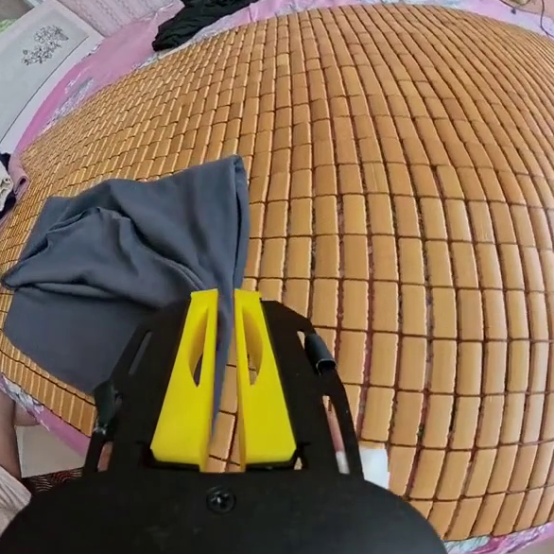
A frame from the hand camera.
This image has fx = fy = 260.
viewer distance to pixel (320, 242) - 20.3 cm
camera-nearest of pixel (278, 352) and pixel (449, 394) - pixel (278, 352)
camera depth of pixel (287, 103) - 27.5 cm
